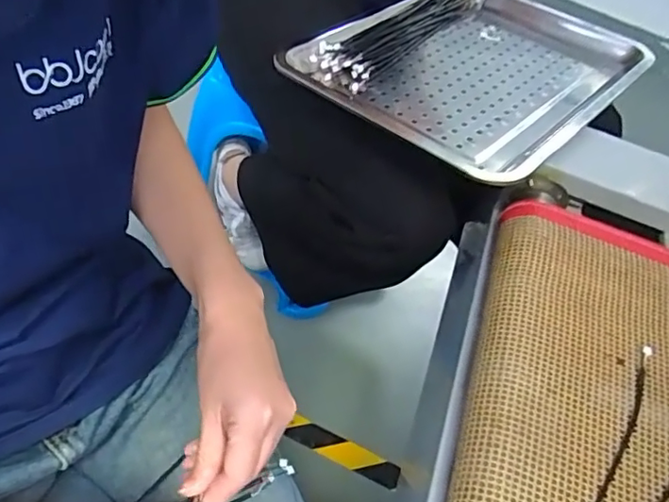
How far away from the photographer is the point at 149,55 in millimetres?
347

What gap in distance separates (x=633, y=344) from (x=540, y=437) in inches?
5.15

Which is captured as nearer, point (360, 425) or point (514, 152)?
point (514, 152)

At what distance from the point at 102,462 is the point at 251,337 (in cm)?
18.4

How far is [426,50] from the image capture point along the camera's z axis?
0.722m

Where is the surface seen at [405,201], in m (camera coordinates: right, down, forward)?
(0.073, -0.051, 0.612)

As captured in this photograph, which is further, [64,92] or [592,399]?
[592,399]

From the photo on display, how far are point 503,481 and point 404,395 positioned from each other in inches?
26.14

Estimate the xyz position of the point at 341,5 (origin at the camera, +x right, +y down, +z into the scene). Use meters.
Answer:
(0.007, -0.299, 0.716)

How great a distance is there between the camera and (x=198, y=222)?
39.1cm

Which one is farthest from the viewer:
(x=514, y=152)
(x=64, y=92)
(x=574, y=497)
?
(x=514, y=152)

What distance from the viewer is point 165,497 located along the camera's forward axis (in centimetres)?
42.6

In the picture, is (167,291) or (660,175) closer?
(167,291)

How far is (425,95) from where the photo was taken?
65.2 cm

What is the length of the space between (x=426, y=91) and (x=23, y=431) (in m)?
0.519

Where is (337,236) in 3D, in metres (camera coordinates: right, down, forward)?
(0.002, -0.016, 0.645)

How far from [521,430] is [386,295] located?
80.1cm

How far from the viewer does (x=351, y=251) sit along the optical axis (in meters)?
0.624

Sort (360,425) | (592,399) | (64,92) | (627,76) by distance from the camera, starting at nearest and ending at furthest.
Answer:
(64,92)
(592,399)
(627,76)
(360,425)

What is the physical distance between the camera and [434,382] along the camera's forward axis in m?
0.594

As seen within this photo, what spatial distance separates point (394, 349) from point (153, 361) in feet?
2.532

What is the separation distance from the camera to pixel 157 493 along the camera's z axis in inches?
16.74

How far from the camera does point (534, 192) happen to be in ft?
1.999
